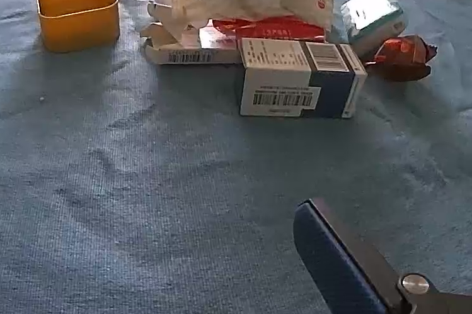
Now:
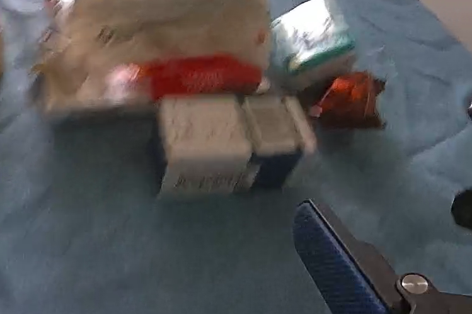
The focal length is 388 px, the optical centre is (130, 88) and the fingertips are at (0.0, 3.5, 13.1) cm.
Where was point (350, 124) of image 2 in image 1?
[403, 76]
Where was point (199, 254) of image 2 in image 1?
[271, 156]
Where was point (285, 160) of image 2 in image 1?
[341, 82]
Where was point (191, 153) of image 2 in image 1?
[263, 69]
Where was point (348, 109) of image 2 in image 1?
[398, 59]
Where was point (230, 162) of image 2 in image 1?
[295, 78]
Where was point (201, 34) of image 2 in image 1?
[275, 1]
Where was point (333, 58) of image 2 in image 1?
[385, 23]
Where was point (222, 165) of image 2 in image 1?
[288, 81]
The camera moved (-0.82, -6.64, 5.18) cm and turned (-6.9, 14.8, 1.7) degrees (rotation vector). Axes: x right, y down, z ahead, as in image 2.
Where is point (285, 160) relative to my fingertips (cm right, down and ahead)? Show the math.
Same point in image 1: (341, 82)
Lens distortion: significant, but it mostly cancels in the depth
Without the rotation = (341, 82) rotated by (6.9, -14.8, -1.7) degrees = (225, 33)
Disparity in y = 33 - 160 = -127 px
Pixels from centre = 33 - 88 = -55 px
Depth = (focal length × move down - pixels from centre × move ahead) / disparity = (388 × (-6.64) - (-55) × 5.18) / (-127) = (-2576.32 - (-284.9)) / (-127) = -2291.42 / (-127) = 18.0 cm
Right of the camera ≈ 7.8 cm
Down from the camera ≈ 3.6 cm
Offset = (right, down, depth) - fingertips = (7.8, 3.6, 18.0) - (0.0, 3.5, 13.1) = (7.8, 0.1, 4.9) cm
Would closing now pinch that exact spot? no
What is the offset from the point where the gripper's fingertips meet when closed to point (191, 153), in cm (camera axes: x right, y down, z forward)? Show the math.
Same point in image 1: (263, 69)
Lens distortion: small
Without the rotation = (263, 69) rotated by (6.9, -14.8, -1.7) degrees = (158, 21)
Disparity in y = 21 - 153 = -132 px
Pixels from centre = 21 - 88 = -67 px
Depth = (focal length × move down - pixels from centre × move ahead) / disparity = (388 × (-6.64) - (-67) × 5.18) / (-132) = (-2576.32 - (-347.06)) / (-132) = -2229.26 / (-132) = 16.9 cm
Right of the camera = (x - centre x) × depth / focal length = (191 - 130) × 16.9 / 388 = 2.7 cm
Down from the camera = (y - centre y) × depth / focal length = (153 - 88) × 16.9 / 388 = 2.8 cm
Offset = (right, down, depth) - fingertips = (2.7, 2.8, 16.9) - (0.0, 3.5, 13.1) = (2.7, -0.7, 3.8) cm
Would closing now pinch that exact spot? no
